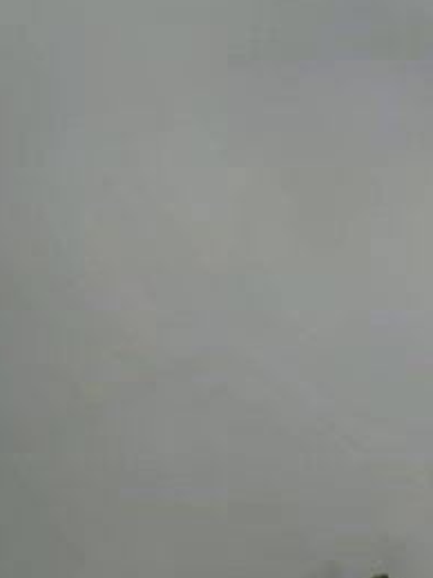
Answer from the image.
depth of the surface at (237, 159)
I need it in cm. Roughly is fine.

It's 55 cm away.

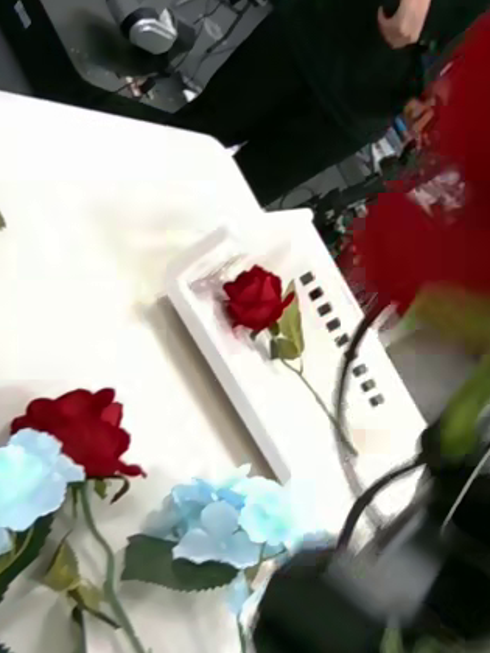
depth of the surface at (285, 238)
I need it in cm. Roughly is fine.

It's 84 cm away.

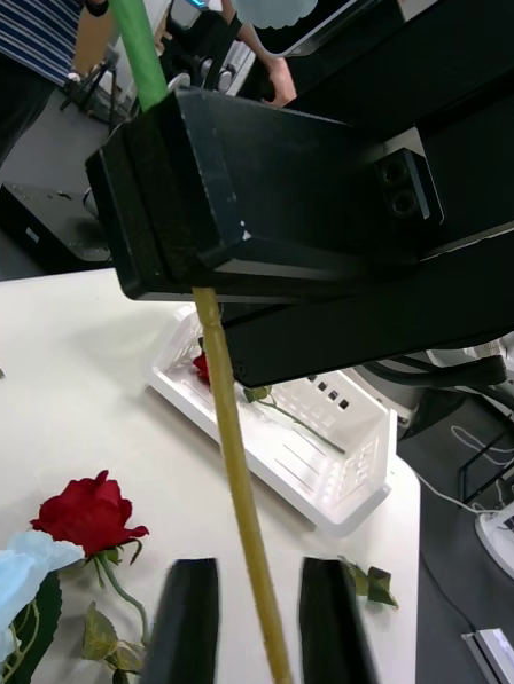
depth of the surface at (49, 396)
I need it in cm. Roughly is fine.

It's 51 cm away.

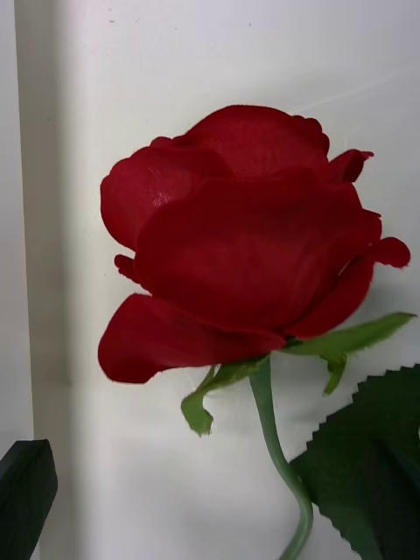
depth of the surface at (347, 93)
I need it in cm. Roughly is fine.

It's 13 cm away.

